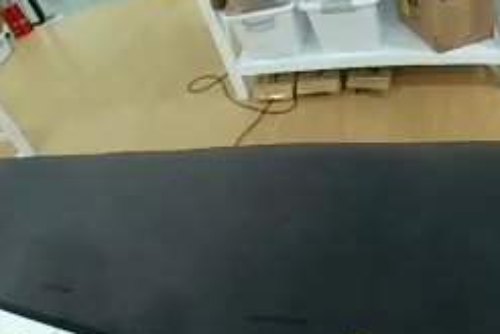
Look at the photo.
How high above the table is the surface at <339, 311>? 0.0 centimetres
